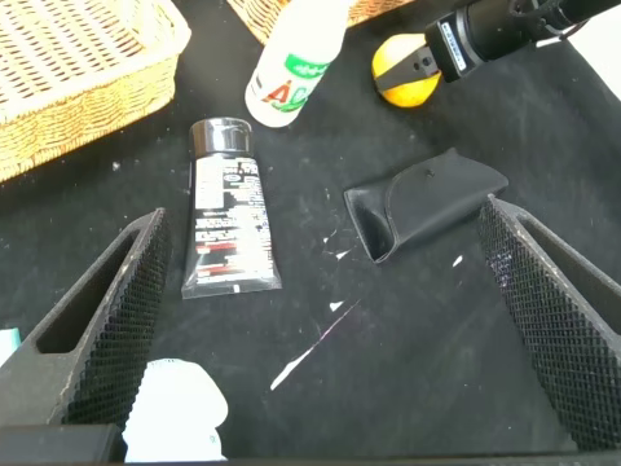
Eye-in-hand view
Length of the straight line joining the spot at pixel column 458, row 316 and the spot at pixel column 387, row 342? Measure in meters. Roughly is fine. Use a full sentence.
The straight-line distance between the spot at pixel column 458, row 316 and the spot at pixel column 387, row 342 is 0.08 m.
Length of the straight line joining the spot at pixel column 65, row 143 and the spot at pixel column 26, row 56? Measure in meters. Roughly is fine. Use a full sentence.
The straight-line distance between the spot at pixel column 65, row 143 and the spot at pixel column 26, row 56 is 0.09 m.
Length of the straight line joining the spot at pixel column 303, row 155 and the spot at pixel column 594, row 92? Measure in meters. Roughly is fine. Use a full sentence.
The straight-line distance between the spot at pixel column 303, row 155 and the spot at pixel column 594, row 92 is 0.53 m.
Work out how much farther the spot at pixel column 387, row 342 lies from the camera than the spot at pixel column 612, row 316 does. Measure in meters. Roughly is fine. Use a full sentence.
How much farther the spot at pixel column 387, row 342 is than the spot at pixel column 612, row 316 from the camera: 0.26 m.
